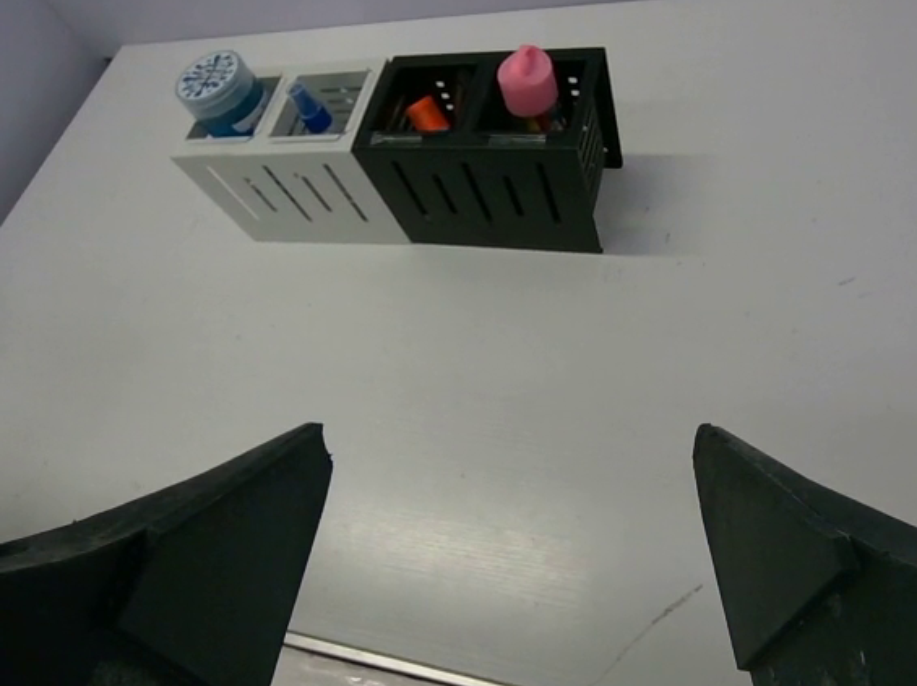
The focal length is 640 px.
lens-to-pink cap at (x=525, y=72) distance (m)	0.465
the pink cap at (x=525, y=72) width, estimated (m)	0.038
the orange-capped highlighter at (x=424, y=112) depth (from camera) (m)	0.552
